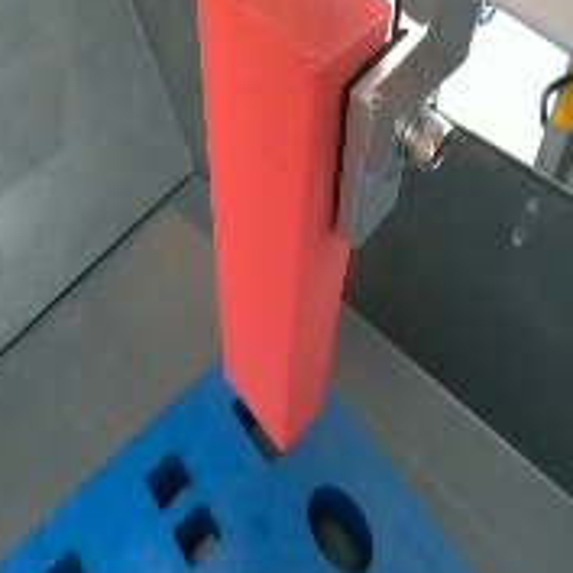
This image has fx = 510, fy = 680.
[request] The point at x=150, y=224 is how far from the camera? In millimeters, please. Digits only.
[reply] 489
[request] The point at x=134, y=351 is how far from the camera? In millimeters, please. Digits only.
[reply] 425
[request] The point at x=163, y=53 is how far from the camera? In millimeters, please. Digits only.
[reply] 490
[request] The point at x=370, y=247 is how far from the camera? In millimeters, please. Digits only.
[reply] 408
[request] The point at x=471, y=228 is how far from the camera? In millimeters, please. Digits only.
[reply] 348
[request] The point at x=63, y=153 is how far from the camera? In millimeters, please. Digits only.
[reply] 452
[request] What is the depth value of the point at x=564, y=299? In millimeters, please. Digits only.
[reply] 324
